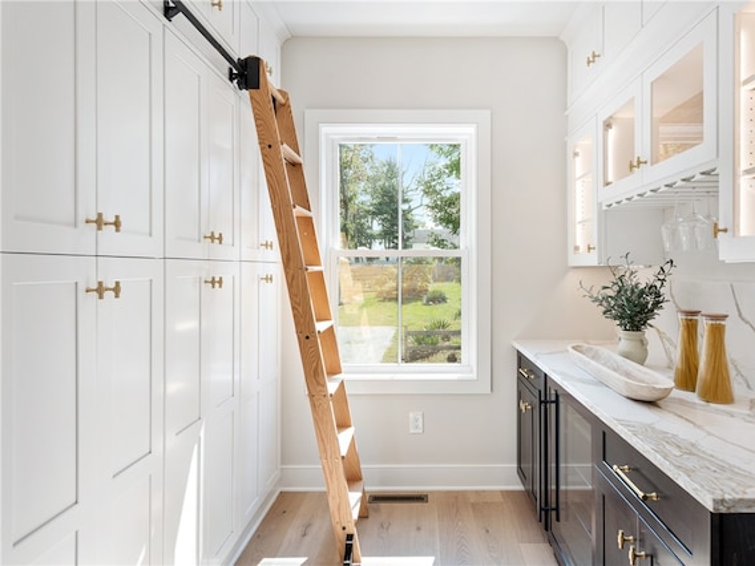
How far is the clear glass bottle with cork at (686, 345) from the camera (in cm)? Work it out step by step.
Endpoints: (691, 310), (684, 391)
Actual size ≈ 28.6 cm
Size in the image = √((691 - 684)² + (391 - 310)²) = 81 px
Focal length ≈ 480 px
Distance = focal length × actual size / size in the image = 480 × 28.6 / 81 = 169.5 cm
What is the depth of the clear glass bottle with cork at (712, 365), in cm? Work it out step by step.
Endpoints: (715, 313), (715, 404)
Actual size ≈ 28.8 cm
Size in the image = 404 - 313 = 91 px
Distance = focal length × actual size / size in the image = 480 × 28.8 / 91 = 151.9 cm
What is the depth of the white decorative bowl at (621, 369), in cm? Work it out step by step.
Endpoints: (568, 349), (667, 396)
Actual size ≈ 40.2 cm
Size in the image = √((667 - 568)² + (396 - 349)²) = 110 px
Distance = focal length × actual size / size in the image = 480 × 40.2 / 110 = 175.4 cm
